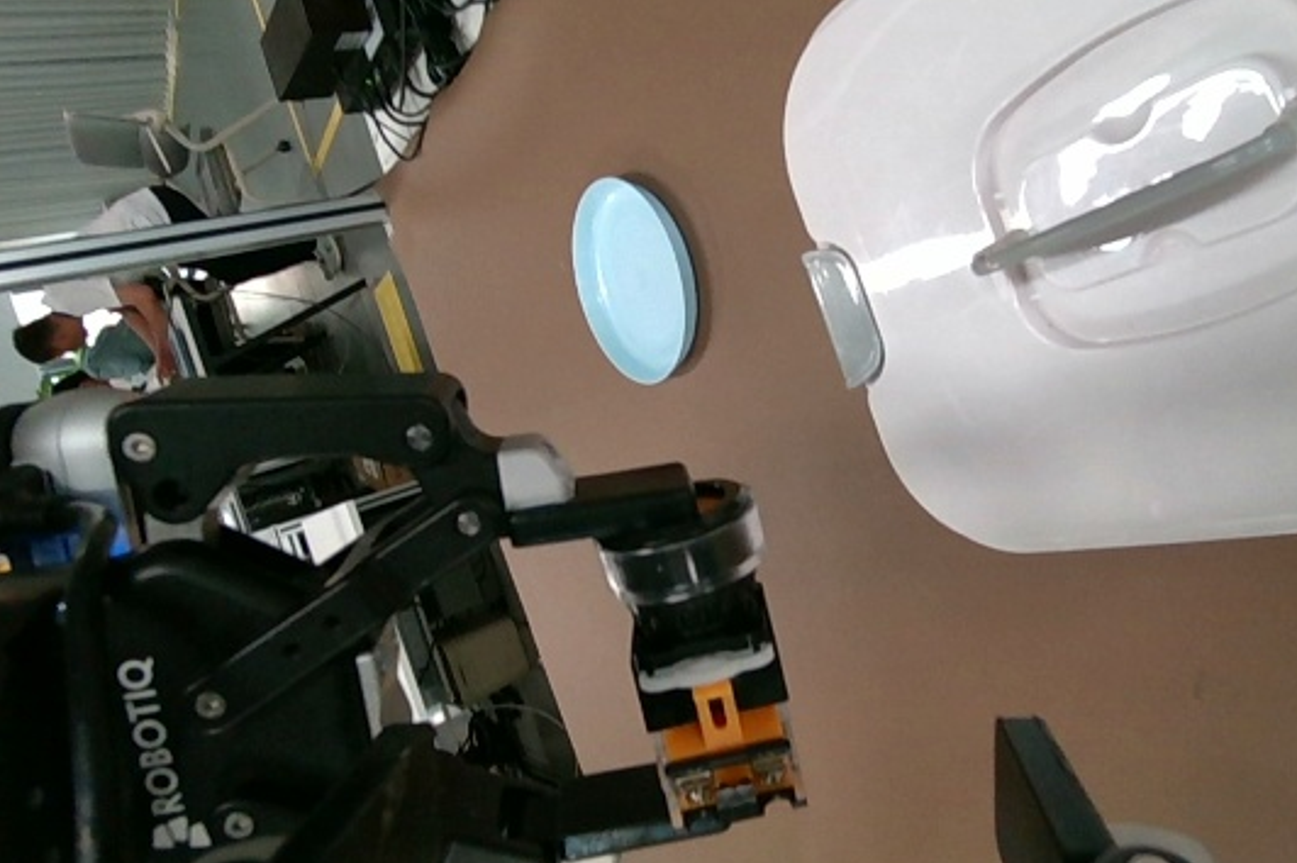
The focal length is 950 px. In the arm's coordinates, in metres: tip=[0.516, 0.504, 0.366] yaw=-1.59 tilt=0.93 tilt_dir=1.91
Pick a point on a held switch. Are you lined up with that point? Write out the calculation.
Held switch: pixel (715, 681)
Spot straight below the gripper: (1283, 408)
Offset right in the picture ≈ -0.046 m
Offset up in the picture ≈ -0.035 m
Picture right, in the arm's axes = (cos(yaw), sin(yaw)) = (cos(-1.59), sin(-1.59)) = (-0.019, -1.000)
Picture up, in the arm's axes = (-sin(yaw), cos(yaw)) = (1.000, -0.019)
Move = offset right · picture right + offset up · picture up = -0.046 · (-0.019, -1.000) + (-0.035) · (1.000, -0.019) = (-0.034, 0.047) m
New position = tip + move = (0.516, 0.504) + (-0.034, 0.047) = (0.482, 0.551) m
Distance to move = √((-0.034)² + 0.047²) = 0.058 m
Lined up (within 0.02 m)? 0.058 ≥ 0.02, so no
